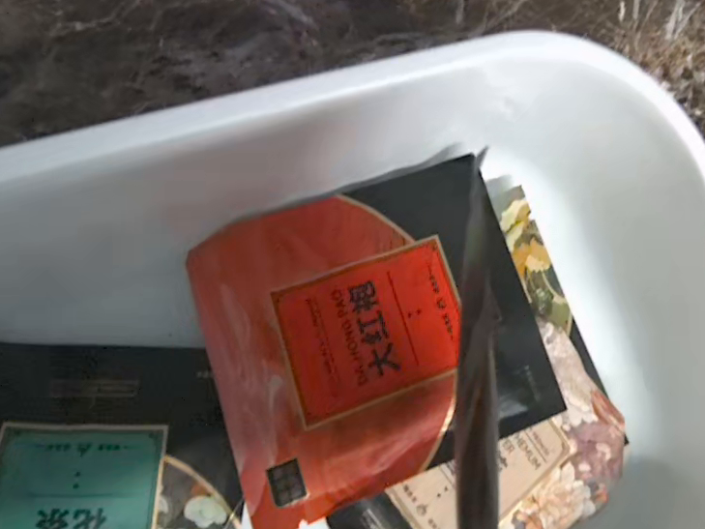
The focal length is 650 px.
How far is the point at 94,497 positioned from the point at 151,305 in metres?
0.05

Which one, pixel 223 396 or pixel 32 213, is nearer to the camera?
pixel 32 213

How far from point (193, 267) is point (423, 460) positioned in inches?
3.12

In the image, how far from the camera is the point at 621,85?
0.16 m

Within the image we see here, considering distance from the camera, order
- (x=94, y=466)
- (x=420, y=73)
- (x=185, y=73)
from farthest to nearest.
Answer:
(x=185, y=73) > (x=94, y=466) > (x=420, y=73)

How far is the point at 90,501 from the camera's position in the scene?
182 mm

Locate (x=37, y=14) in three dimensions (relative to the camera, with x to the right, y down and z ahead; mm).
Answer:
(-86, -67, 209)

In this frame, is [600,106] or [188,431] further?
[188,431]

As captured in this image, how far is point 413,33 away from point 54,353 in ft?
0.45

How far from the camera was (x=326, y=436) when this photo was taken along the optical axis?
7.09 inches

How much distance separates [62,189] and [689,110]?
0.688 feet

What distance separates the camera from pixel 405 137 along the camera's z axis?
176 millimetres

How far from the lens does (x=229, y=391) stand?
0.604 ft

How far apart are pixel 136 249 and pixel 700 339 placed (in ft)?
0.51

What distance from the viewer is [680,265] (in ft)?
0.56

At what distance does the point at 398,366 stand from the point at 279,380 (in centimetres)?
3.2

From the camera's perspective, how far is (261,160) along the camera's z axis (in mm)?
164

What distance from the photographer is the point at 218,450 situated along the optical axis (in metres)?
0.19

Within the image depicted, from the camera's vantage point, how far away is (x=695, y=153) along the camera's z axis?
6.14 inches

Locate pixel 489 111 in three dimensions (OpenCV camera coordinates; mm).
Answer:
(39, -40, 175)

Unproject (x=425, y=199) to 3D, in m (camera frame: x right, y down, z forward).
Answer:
(0.023, -0.018, 0.193)

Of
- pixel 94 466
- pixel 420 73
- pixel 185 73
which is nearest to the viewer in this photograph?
pixel 420 73

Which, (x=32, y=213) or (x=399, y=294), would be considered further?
(x=399, y=294)
